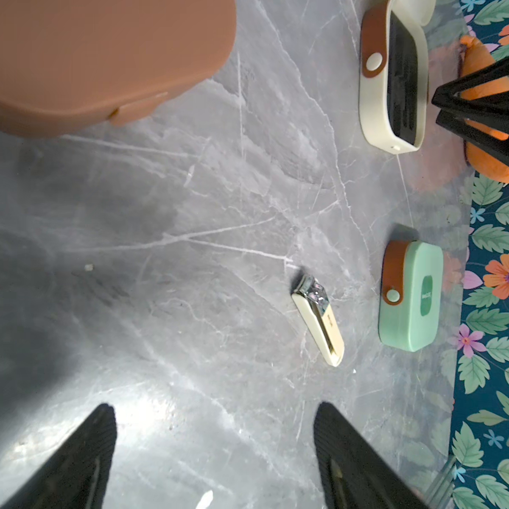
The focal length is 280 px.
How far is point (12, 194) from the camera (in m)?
0.093
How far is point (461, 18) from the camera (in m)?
0.430
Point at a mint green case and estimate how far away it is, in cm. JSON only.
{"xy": [408, 322], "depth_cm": 27.9}
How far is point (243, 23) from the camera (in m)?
0.153
